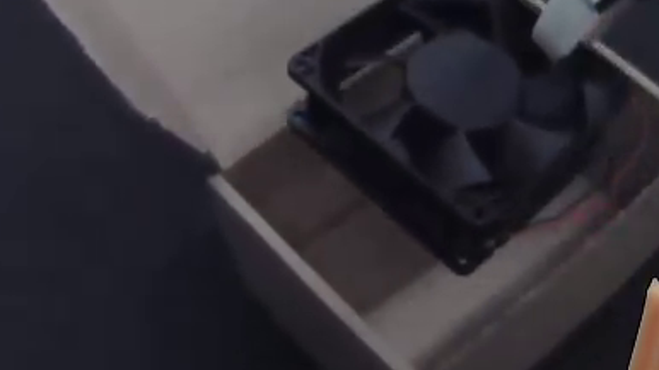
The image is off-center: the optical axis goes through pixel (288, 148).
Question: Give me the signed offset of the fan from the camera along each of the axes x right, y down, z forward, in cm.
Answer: [5.5, -1.7, 34.3]

